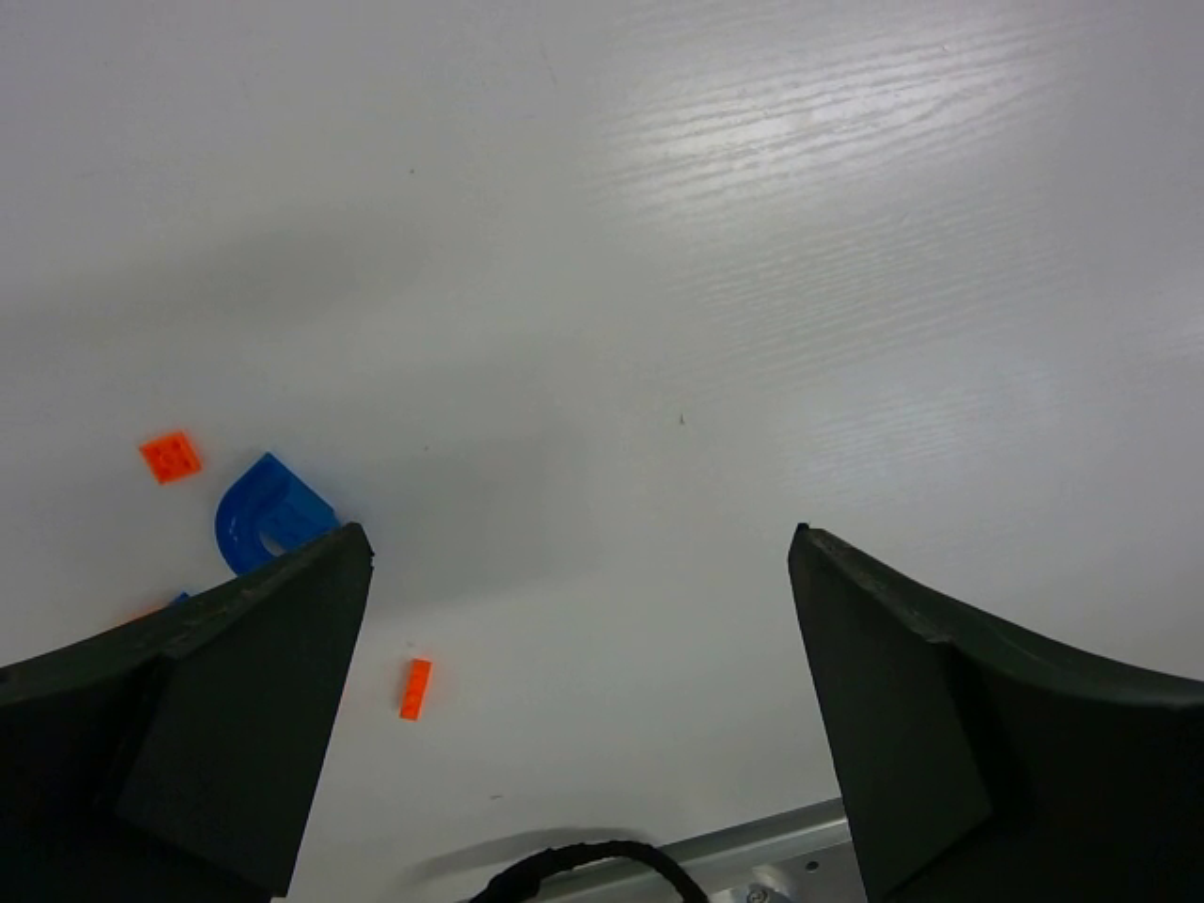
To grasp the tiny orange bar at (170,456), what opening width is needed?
roughly 0.018 m
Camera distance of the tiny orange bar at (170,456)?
roughly 0.273 m
